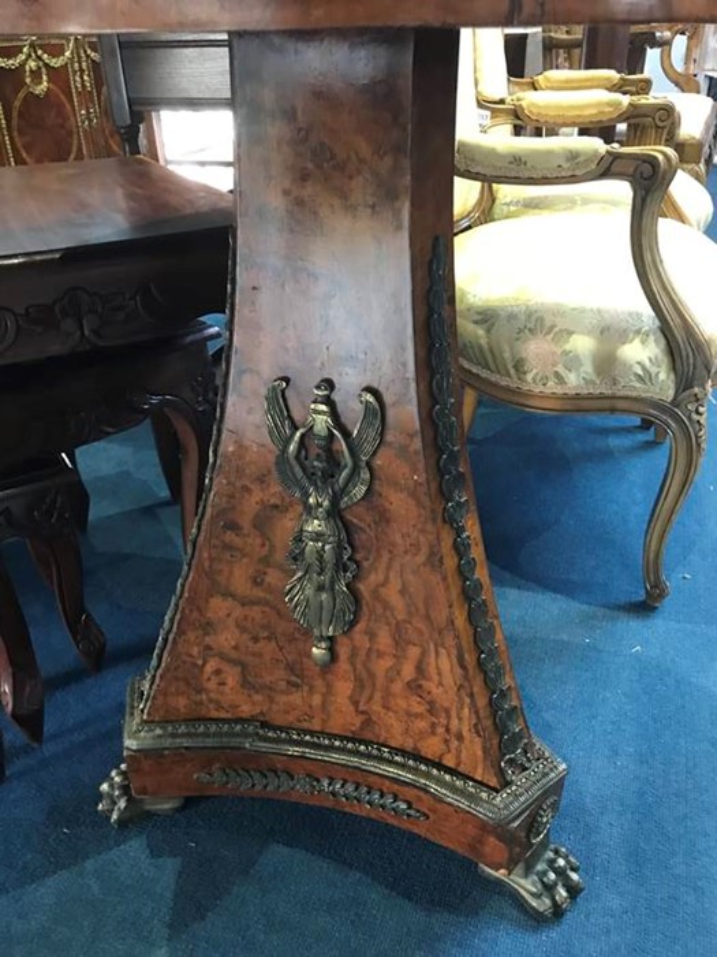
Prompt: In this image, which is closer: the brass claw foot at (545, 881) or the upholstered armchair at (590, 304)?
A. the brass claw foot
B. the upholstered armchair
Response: A.

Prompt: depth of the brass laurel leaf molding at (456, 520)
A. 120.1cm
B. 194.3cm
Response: A.

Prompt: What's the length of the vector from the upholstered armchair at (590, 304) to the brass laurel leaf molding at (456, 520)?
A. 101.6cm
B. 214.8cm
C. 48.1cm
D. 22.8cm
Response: C.

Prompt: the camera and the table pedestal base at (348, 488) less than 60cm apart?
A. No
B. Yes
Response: A.

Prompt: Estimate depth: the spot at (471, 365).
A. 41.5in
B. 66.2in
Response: B.

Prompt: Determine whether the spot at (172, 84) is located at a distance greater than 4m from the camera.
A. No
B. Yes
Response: A.

